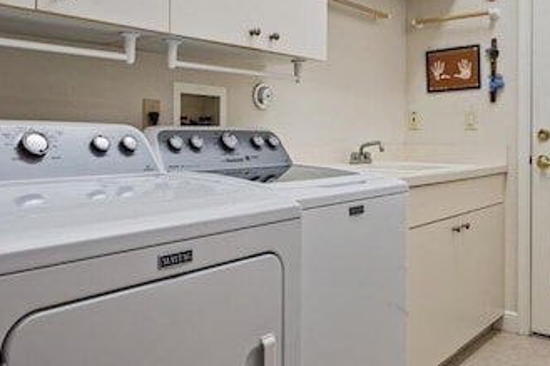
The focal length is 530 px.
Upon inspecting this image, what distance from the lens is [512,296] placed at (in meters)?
2.80

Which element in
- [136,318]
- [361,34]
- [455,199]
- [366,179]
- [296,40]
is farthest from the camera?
[361,34]

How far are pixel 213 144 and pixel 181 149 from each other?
0.15m

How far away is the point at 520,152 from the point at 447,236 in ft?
2.66

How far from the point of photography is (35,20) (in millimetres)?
1377

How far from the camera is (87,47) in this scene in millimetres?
1680

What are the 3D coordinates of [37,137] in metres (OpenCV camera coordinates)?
(-0.60, -0.12, 1.37)

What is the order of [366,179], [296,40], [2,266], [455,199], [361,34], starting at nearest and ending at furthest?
[2,266] → [366,179] → [296,40] → [455,199] → [361,34]

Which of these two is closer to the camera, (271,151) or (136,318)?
(136,318)

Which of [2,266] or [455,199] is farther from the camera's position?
[455,199]

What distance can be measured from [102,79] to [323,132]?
119 cm

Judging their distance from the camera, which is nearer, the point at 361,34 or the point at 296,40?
the point at 296,40

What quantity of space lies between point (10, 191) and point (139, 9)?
1.93ft

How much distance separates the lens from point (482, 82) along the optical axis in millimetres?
2813

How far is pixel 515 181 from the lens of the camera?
2.74m

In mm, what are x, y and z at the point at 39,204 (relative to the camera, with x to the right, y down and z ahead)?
(-443, 37, 1037)

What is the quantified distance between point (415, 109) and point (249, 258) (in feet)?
7.40

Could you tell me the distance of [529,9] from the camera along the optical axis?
262cm

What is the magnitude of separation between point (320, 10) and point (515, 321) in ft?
6.32

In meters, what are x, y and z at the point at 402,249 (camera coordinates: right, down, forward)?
(0.42, 0.21, 1.74)

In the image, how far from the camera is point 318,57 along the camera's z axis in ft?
6.76

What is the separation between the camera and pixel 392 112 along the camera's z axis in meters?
3.07

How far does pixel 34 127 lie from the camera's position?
4.56 ft
